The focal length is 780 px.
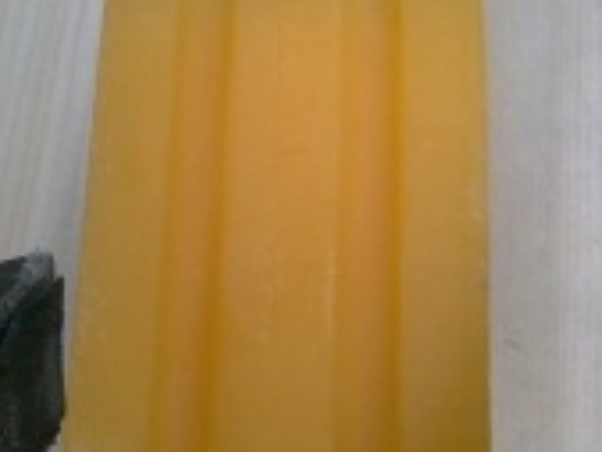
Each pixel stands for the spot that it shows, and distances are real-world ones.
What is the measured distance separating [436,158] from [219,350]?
0.161 feet

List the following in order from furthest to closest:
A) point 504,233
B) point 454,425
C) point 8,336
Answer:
point 504,233
point 454,425
point 8,336

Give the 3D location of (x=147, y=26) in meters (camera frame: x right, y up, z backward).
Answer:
(-0.029, 0.037, -0.145)

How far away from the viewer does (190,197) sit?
0.445 ft

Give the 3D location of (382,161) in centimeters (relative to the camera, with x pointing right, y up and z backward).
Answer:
(1.4, 1.1, -13.5)

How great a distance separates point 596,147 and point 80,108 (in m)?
0.152

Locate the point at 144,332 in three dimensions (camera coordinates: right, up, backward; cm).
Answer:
(-2.7, -1.8, -12.9)

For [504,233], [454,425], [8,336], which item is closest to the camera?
[8,336]

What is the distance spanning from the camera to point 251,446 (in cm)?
12.4

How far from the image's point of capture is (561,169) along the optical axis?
8.72 inches

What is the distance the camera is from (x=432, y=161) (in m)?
0.134

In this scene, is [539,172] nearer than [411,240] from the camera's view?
No

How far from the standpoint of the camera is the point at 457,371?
0.125m

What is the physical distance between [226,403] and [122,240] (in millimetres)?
33

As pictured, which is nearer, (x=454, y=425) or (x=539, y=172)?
(x=454, y=425)

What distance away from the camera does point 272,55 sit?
5.54 inches

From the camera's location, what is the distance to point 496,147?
0.224 metres

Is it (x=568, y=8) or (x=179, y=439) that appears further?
(x=568, y=8)

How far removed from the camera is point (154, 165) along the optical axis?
137 mm

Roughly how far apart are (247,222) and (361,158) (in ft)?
0.074

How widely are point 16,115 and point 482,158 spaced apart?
157mm

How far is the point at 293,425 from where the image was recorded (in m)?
0.124

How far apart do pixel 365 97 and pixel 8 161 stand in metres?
0.136
